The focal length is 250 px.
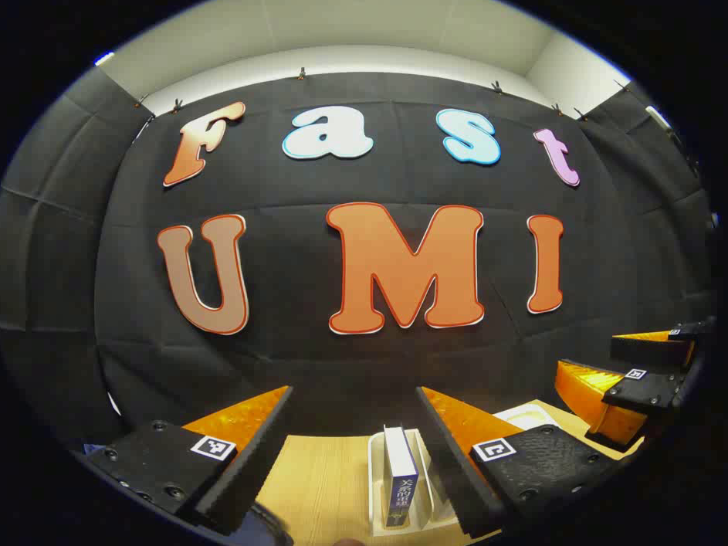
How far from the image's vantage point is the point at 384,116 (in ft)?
1.778

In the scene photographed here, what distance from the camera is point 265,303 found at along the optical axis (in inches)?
21.09

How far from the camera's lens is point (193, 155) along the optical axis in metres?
0.529

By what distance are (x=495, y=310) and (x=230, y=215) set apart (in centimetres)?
68.2

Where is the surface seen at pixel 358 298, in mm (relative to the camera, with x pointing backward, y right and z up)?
(-531, -11, -62)

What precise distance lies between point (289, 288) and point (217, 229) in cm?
24.4

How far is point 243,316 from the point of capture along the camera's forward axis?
51.7 cm

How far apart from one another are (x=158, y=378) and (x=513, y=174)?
4.084ft

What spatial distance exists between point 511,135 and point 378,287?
0.676 metres

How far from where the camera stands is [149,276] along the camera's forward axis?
20.24 inches

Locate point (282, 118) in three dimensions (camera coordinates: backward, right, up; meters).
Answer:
(-0.538, -0.218, 0.494)

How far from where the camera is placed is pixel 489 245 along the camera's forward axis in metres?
0.535

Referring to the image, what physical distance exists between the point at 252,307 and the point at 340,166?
0.434 metres

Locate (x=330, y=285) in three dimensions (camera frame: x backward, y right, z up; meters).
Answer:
(-0.538, -0.073, -0.031)

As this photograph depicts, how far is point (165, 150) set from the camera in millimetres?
524

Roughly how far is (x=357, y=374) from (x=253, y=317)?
298mm

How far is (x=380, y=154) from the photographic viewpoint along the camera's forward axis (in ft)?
1.760

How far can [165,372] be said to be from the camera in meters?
0.508
